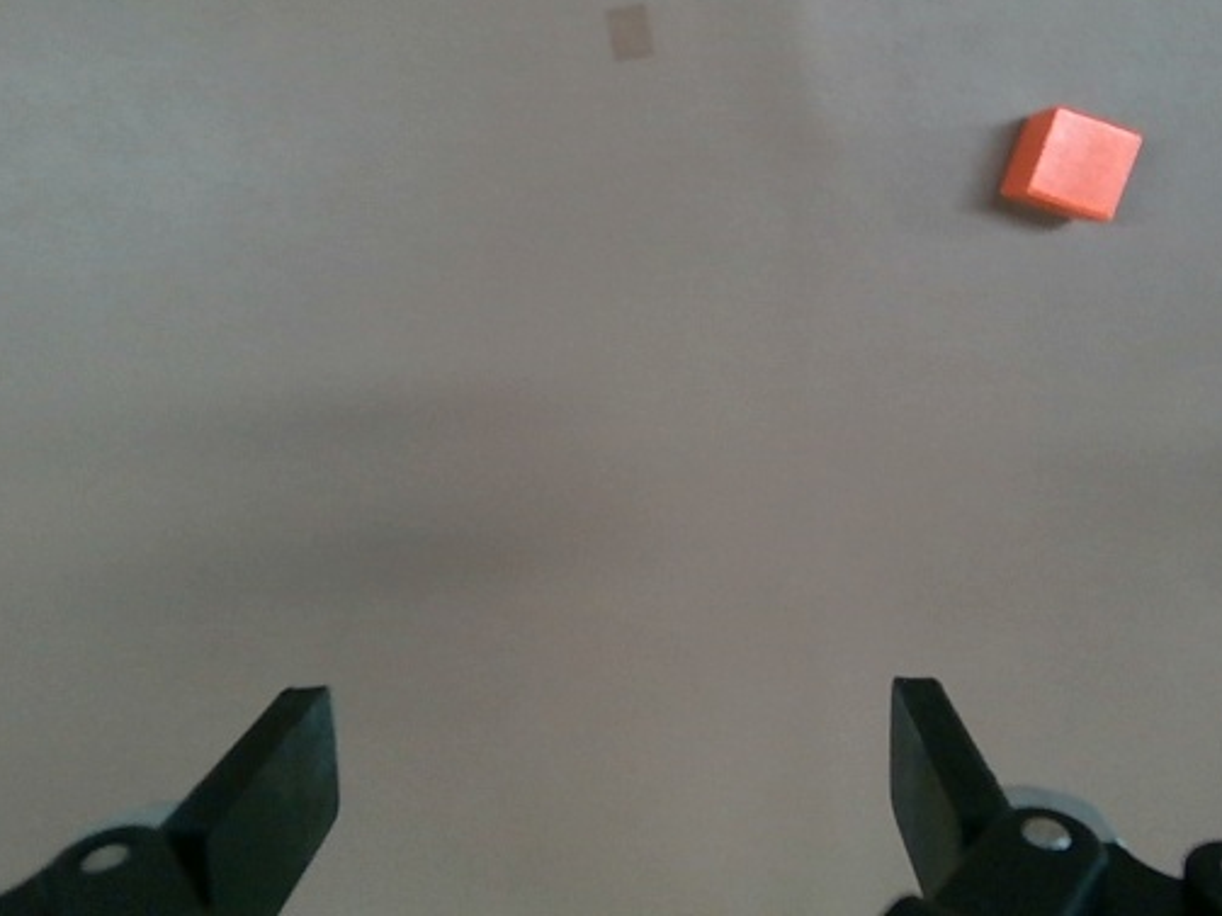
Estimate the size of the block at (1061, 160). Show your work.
Real span: about 6.1 cm
Endpoints: (1017, 146), (1125, 182)
Apparent span = sqrt((1125 - 1017)^2 + (182 - 146)^2) = 114 px
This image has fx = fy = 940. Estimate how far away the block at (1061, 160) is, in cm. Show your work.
Depth = focal length * real span / apparent span = 940 * 6.1 / 114 = 50.3 cm
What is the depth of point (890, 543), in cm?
58.0
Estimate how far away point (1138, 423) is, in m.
0.569
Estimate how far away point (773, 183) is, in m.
0.552
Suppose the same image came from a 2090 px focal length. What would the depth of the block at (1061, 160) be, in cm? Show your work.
Depth = focal length * real span / apparent span = 2090 * 6.1 / 114 = 111.8 cm
